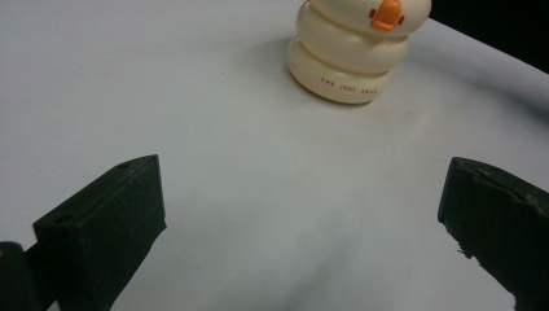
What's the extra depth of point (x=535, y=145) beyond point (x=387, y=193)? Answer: 9.0cm
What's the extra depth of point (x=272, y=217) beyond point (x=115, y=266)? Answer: 9.7cm
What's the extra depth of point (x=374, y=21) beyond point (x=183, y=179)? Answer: 2.6cm
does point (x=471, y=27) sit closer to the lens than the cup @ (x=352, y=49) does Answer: no
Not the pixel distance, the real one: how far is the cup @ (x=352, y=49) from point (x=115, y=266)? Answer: 20.9cm
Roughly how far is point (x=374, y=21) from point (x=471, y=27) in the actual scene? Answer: 51.7cm
